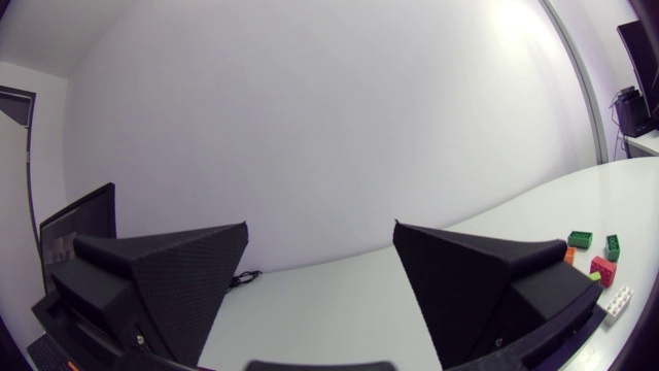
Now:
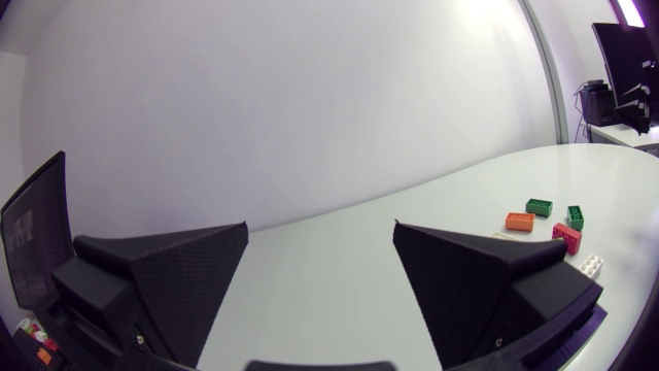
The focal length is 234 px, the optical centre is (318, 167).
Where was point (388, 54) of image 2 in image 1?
[432, 87]
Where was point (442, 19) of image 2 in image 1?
[480, 45]
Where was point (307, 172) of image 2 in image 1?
[357, 210]
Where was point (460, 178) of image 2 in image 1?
[506, 210]
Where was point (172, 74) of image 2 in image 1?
[220, 112]
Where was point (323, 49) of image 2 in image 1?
[369, 87]
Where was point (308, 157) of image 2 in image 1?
[358, 195]
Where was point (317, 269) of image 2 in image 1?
[366, 307]
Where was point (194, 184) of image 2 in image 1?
[244, 220]
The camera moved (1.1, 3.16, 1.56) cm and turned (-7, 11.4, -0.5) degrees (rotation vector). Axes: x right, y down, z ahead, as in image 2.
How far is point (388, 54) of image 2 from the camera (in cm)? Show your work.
Match in image 1: (432, 87)
Lens distortion: too large to triangulate
Estimated depth ~ 74.3 cm
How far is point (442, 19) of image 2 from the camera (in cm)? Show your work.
Match in image 1: (480, 45)
Lens distortion: too large to triangulate
Estimated depth ~ 73.3 cm
